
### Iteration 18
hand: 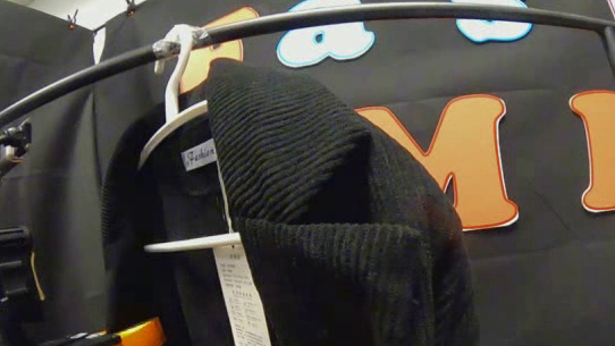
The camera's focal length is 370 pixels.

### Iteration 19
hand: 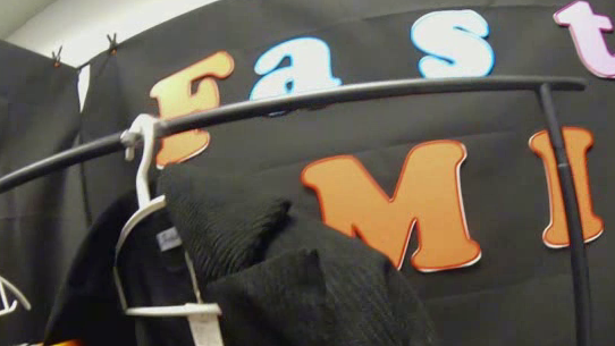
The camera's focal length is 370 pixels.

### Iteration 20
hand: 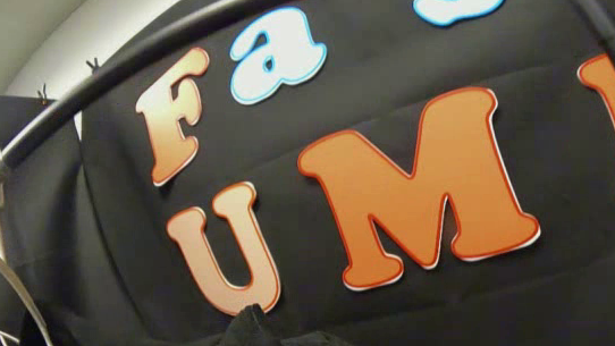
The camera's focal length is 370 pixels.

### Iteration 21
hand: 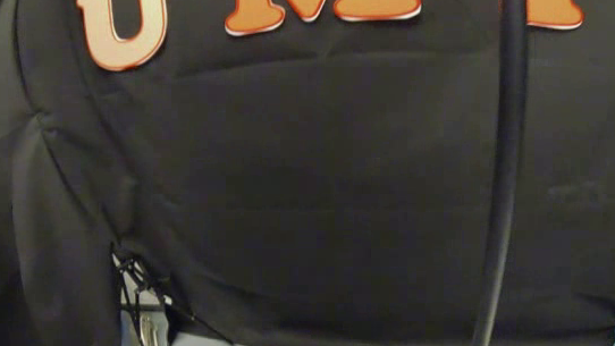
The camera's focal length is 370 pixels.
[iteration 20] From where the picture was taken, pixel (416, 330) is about 61.8 cm away.
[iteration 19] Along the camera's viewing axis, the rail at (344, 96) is 35.4 cm out.
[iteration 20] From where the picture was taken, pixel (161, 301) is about 97.4 cm away.
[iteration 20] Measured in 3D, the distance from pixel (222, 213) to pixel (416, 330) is 52.3 cm.
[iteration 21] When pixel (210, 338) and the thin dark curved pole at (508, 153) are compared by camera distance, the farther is pixel (210, 338).
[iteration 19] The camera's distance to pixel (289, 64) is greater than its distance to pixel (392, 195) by 16.8 cm.
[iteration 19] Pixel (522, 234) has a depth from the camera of 73.4 cm.
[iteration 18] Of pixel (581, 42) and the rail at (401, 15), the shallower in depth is the rail at (401, 15).
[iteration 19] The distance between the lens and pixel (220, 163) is 99.7 cm.
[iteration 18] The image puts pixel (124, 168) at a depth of 32.1 cm.
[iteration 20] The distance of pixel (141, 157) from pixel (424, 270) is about 86.8 cm.
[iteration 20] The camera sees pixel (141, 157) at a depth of 101.8 cm.
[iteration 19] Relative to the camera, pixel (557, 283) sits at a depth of 68.2 cm.
